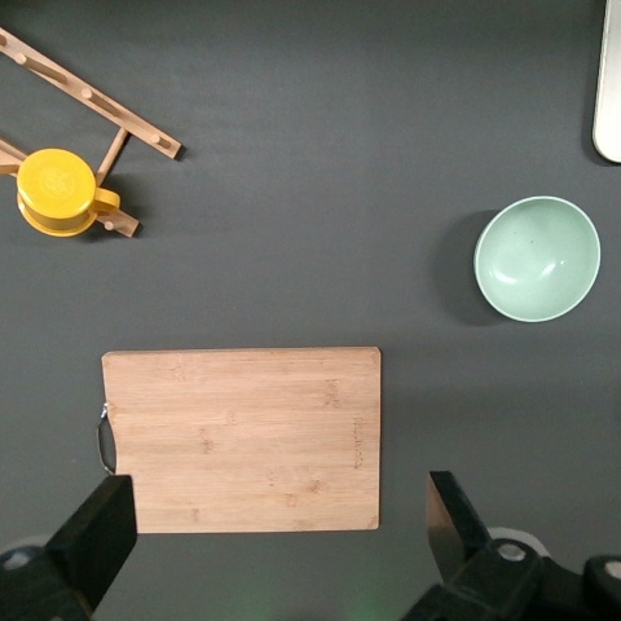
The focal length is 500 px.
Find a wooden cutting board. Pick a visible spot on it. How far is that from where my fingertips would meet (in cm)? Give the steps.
Where the fingertips would meet: at (282, 505), depth ≈ 16.4 cm
Wooden cutting board: at (239, 440), depth ≈ 61.3 cm
Ahead = object depth - fingertip depth = 61.3 - 16.4 = 44.9 cm
Right of the fingertips ≈ -8.1 cm
Down from the fingertips ≈ 9.0 cm
Straight-line distance = sqrt(ahead^2 + right^2 + down^2) = sqrt(44.9^2 + (-8.1)^2 + 9.0^2) = 46.5 cm
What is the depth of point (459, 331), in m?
0.601
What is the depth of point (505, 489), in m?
0.643
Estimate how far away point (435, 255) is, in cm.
58.4
